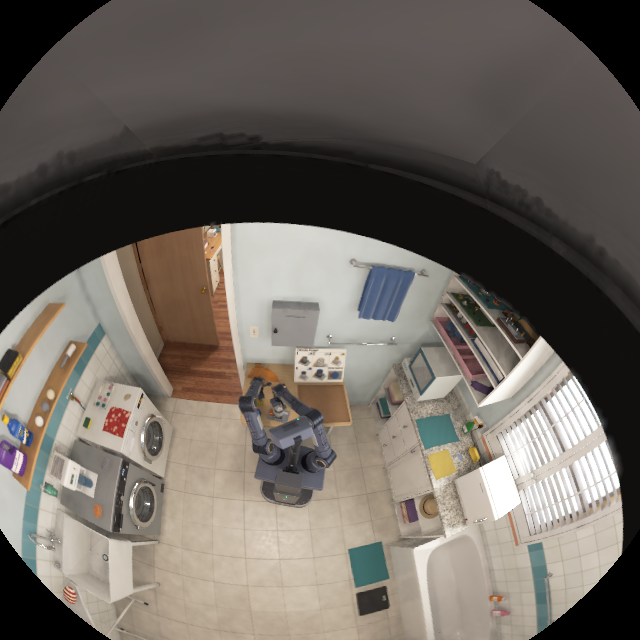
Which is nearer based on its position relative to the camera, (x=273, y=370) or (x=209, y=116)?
(x=209, y=116)

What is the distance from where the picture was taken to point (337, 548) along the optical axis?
1.373 meters

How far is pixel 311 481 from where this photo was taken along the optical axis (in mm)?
1269

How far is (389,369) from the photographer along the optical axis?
225.5cm

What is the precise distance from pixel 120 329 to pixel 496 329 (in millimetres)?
3124

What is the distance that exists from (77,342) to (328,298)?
6.677 feet

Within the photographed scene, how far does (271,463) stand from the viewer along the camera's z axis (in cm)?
129.8

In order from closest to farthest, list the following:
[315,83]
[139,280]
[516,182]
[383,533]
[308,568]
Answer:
1. [315,83]
2. [516,182]
3. [308,568]
4. [383,533]
5. [139,280]

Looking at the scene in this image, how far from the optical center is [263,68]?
11.6 centimetres

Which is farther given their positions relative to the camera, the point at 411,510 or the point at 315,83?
the point at 411,510

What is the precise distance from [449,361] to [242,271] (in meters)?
1.772

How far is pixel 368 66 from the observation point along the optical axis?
0.099 meters

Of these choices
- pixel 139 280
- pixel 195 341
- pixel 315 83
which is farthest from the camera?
pixel 195 341

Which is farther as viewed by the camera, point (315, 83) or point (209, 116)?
point (209, 116)

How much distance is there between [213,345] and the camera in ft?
10.004

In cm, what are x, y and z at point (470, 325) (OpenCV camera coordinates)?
(103.1, 3.8, 134.6)

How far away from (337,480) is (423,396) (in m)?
1.216

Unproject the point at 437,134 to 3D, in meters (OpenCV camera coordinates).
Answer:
(0.192, -0.303, 0.255)

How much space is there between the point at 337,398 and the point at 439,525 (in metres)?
1.557

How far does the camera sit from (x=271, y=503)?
1666 mm

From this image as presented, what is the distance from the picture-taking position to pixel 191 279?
2.342 meters

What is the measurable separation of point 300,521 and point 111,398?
201.5cm

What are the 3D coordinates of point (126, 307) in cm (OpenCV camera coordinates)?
(-162.8, -10.5, 145.8)
